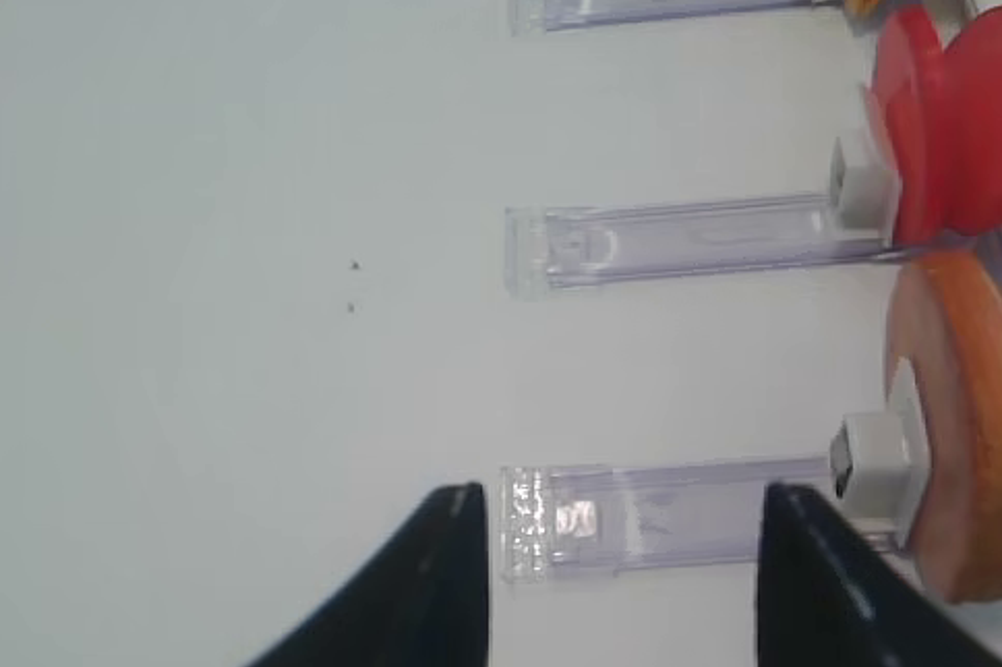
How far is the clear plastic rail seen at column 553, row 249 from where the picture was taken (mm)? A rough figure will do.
396 mm.
